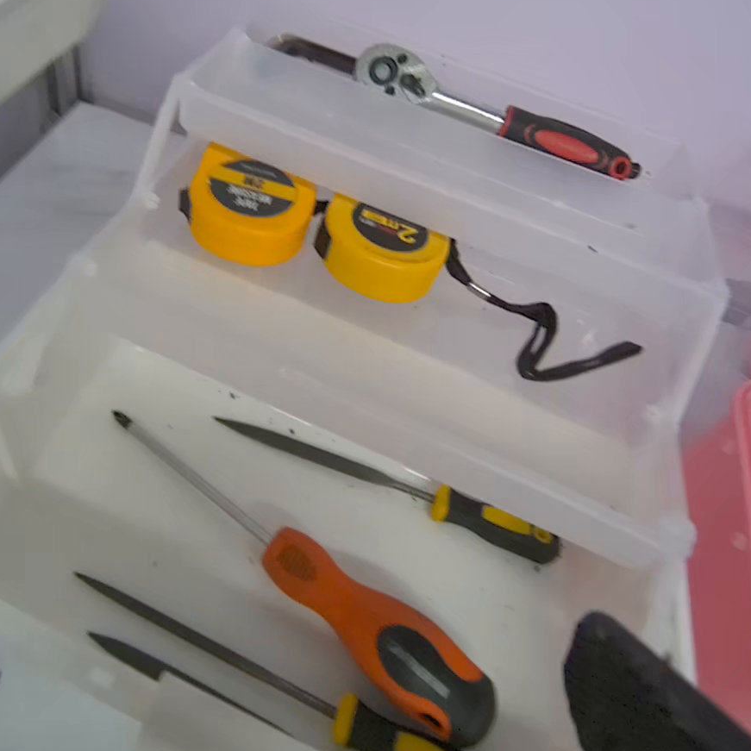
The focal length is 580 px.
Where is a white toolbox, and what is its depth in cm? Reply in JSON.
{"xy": [21, 495], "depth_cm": 25.6}
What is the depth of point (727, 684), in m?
0.23
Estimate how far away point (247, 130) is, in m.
0.26
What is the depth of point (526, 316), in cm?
26.4
